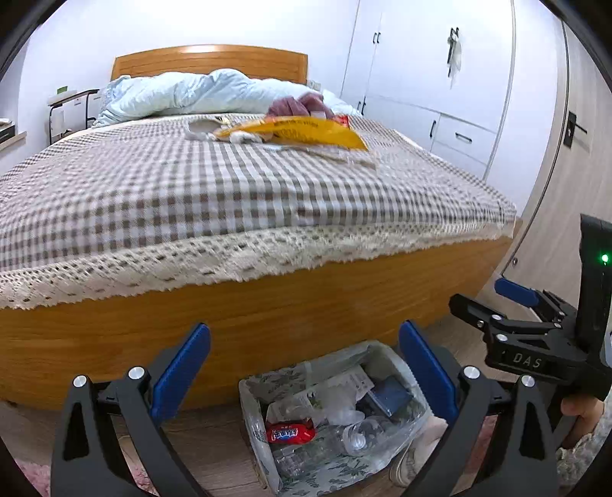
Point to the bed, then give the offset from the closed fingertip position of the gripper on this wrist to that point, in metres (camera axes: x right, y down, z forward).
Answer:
[230, 199], offset (-0.056, -0.080, 0.038)

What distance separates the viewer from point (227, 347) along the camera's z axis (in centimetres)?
23.8

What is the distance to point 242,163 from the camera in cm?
20.8

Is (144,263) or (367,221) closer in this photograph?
(144,263)

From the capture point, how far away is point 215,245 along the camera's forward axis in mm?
165

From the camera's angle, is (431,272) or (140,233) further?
(431,272)

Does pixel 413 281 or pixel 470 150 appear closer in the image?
pixel 413 281

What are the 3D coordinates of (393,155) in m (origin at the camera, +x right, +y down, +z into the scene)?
(0.216, -0.248, 0.501)

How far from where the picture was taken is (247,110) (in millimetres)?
870

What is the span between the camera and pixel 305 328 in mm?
275

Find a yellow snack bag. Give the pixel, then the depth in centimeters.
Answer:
(302, 130), 26.6 centimeters

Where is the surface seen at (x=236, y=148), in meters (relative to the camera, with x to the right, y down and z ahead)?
(-0.079, -0.129, 0.248)

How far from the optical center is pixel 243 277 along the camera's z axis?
17.4 cm

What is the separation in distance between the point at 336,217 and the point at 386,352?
0.936ft

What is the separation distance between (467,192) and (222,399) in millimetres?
583

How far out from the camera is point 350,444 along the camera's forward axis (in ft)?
0.967

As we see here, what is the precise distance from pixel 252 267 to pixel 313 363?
0.235 meters

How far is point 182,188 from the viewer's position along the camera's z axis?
0.513 ft

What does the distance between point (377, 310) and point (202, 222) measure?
0.270 metres
